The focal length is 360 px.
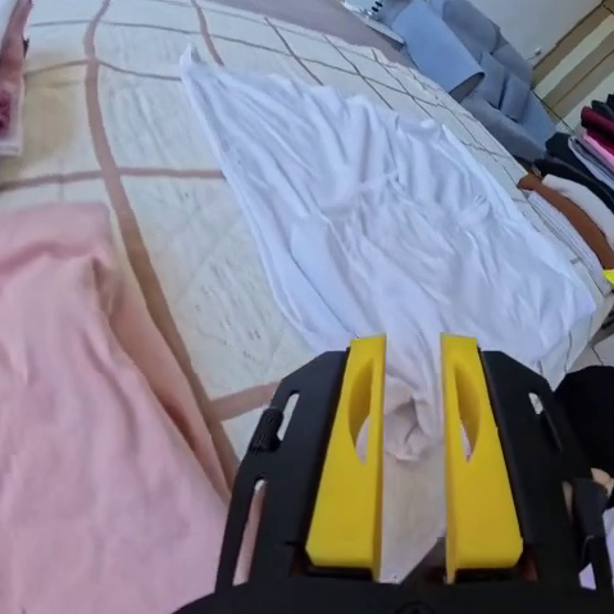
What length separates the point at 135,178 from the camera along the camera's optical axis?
28.5 centimetres

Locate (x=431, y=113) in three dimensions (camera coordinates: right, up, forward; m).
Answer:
(0.314, 0.546, 0.882)

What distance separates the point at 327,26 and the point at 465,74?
1290 millimetres

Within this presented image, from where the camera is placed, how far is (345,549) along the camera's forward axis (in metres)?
0.058

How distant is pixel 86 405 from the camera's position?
0.142 m

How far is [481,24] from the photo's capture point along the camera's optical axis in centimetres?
226.7

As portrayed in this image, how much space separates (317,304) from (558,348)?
1.371ft

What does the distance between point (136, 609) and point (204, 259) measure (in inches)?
8.66

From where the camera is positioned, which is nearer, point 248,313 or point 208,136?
point 248,313

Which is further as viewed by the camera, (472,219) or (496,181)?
(496,181)

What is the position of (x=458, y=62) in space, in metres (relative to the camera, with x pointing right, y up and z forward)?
(0.846, 1.583, 1.851)

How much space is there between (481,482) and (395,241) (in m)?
0.346

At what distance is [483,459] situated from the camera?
0.068 m

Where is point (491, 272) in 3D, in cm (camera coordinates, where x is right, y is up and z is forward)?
(24.6, 5.1, 44.1)

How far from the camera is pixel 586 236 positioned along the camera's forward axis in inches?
29.14

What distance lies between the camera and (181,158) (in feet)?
1.066

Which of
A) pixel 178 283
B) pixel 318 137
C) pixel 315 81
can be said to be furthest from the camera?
pixel 315 81

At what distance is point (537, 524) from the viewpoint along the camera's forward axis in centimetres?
5.1

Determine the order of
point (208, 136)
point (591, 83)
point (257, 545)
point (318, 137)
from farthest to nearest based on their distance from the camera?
point (591, 83) > point (318, 137) > point (208, 136) > point (257, 545)

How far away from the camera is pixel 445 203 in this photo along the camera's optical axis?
0.505 metres

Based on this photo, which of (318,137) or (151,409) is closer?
(151,409)

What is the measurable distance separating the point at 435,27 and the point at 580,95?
2531 millimetres

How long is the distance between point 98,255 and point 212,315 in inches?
3.37
